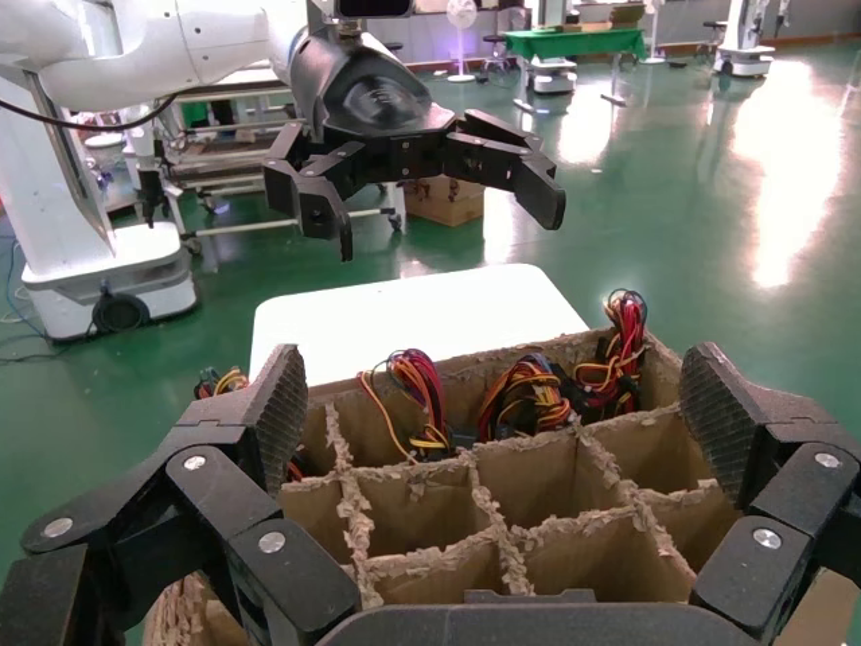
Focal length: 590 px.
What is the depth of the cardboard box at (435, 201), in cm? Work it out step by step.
True size: about 47.8 cm
Opposite edges: (405, 201), (483, 201)
Size in the image = 483 - 405 = 78 px
Depth = focal length * true size / size in the image = 590 * 47.8 / 78 = 361.6 cm
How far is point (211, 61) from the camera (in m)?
0.537
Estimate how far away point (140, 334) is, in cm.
241.1
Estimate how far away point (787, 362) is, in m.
2.117
